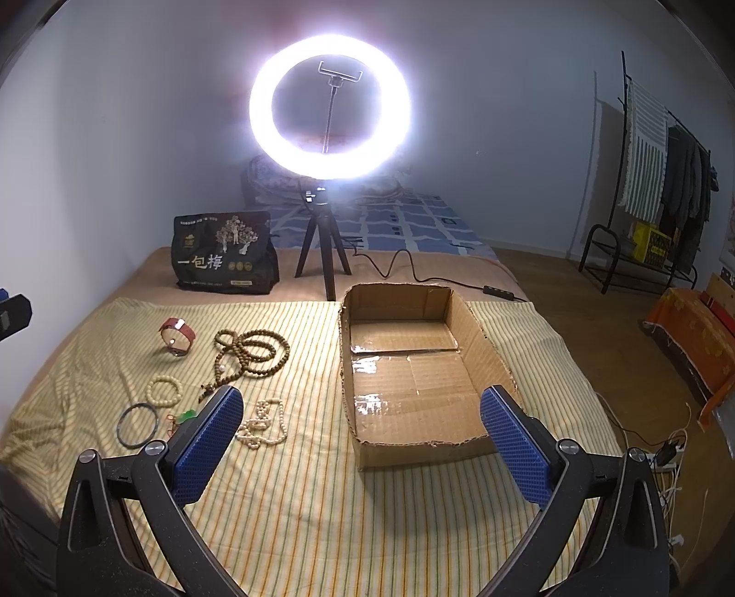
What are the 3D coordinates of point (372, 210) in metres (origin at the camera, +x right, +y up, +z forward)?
(0.046, 0.395, 1.134)

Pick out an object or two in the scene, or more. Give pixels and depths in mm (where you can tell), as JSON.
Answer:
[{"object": "clothes rack", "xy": [662, 175]}, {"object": "cable", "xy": [413, 271]}, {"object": "open cardboard box", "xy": [413, 366], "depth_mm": 360}]

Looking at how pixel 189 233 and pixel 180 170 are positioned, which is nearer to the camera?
pixel 189 233

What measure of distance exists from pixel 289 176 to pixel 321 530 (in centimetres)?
126.2

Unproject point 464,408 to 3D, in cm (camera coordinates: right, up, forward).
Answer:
(11.9, -11.9, 29.8)

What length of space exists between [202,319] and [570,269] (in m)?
2.086

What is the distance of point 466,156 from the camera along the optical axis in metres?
1.475

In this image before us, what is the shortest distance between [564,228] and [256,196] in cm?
202.8

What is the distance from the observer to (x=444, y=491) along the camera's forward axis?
0.717ft

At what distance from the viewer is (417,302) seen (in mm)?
437

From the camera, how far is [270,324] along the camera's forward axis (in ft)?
1.420

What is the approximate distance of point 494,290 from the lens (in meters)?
0.546

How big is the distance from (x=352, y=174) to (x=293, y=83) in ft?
0.631

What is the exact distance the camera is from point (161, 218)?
2.192 feet

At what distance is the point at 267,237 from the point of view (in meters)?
0.489

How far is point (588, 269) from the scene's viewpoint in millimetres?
1501

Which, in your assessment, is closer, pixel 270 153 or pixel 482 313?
pixel 270 153
